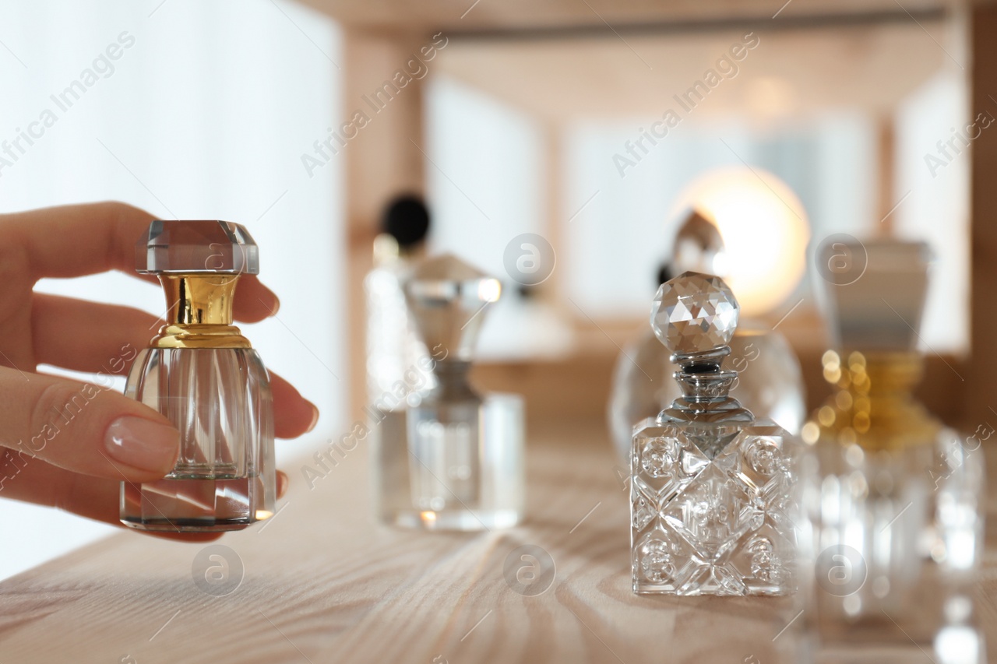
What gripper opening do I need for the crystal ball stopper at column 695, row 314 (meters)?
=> 0.018m
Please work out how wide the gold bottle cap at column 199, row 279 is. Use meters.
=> 0.026m
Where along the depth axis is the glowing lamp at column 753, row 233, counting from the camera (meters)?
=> 1.169m
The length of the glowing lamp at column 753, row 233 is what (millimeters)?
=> 96mm
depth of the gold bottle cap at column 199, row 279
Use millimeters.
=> 397mm
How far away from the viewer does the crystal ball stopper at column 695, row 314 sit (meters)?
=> 0.371m
